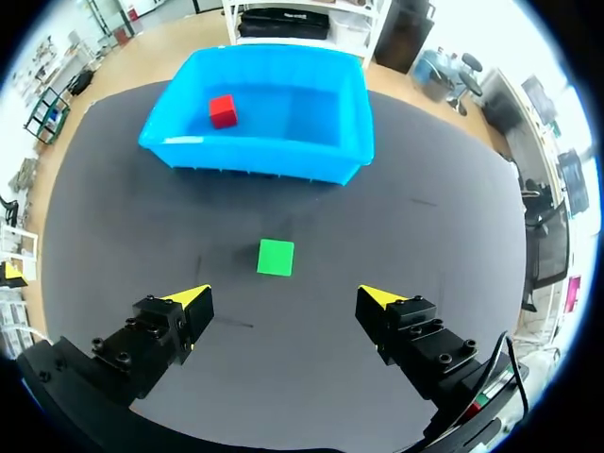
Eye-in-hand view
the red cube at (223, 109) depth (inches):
7.9
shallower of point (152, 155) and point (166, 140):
point (166, 140)
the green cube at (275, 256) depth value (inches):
6.8
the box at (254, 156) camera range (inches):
6.9
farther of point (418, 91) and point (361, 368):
point (418, 91)
